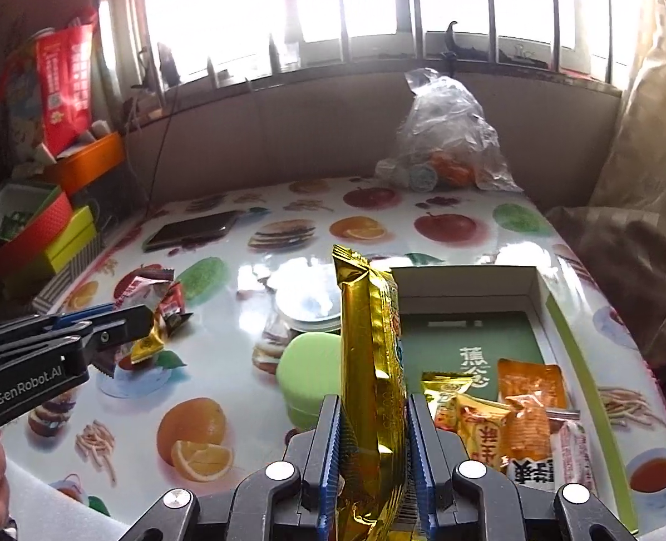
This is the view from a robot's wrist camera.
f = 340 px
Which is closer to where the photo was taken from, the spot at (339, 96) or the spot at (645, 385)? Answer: The spot at (645, 385).
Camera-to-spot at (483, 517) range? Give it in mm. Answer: 52mm.
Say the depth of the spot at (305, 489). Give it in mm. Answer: 70mm.
